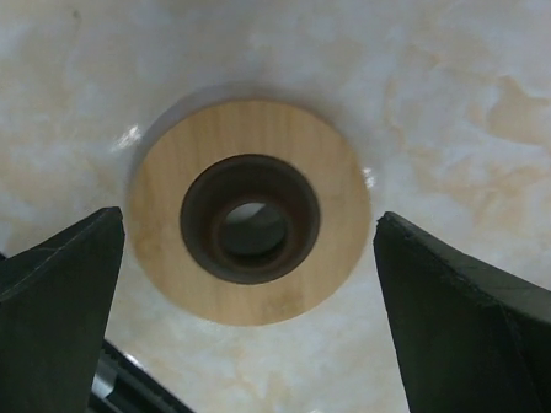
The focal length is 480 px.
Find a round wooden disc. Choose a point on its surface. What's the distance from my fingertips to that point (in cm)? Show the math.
Where the fingertips would meet: at (245, 225), depth ≈ 14.9 cm
Round wooden disc: at (234, 128), depth ≈ 22.3 cm
Forward = object depth − fingertip depth = 22.3 − 14.9 = 7.4 cm
Right of the fingertips ≈ -0.5 cm
Down from the fingertips ≈ -3.5 cm
Distance = √(forward² + right² + down²) = √(7.4² + (-0.5)² + (-3.5)²) = 8.2 cm
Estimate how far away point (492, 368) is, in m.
0.08
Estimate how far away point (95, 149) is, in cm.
23.5
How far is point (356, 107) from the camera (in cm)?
23.6
